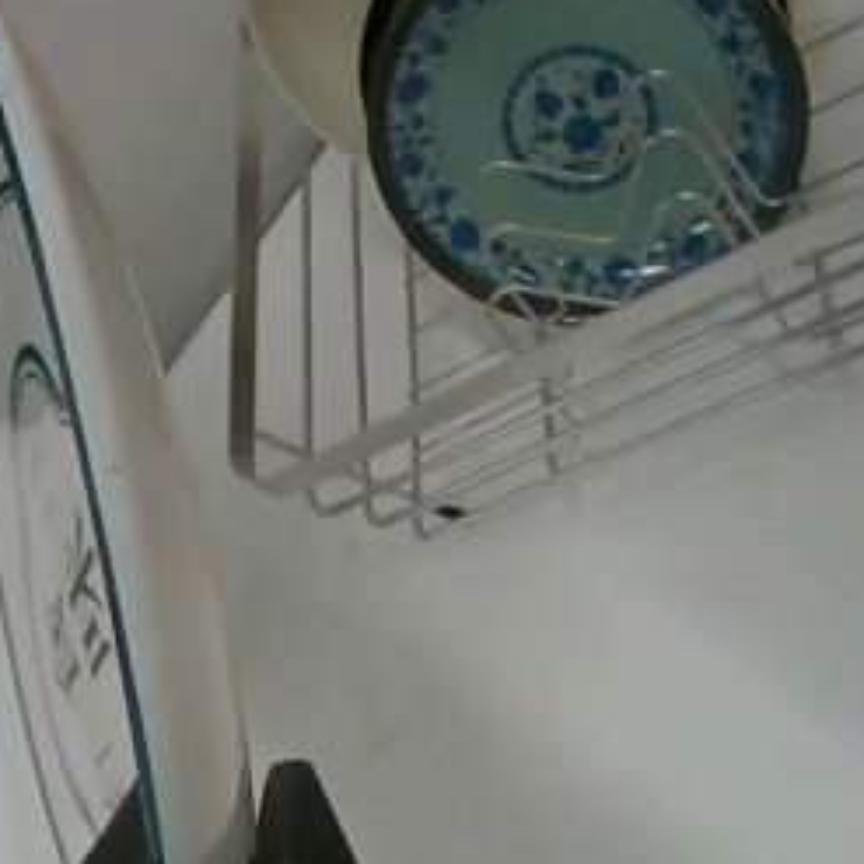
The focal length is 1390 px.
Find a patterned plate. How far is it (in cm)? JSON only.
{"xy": [589, 103], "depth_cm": 47.6}
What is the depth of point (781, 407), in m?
0.472
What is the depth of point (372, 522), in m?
0.583
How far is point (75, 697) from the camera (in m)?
0.221
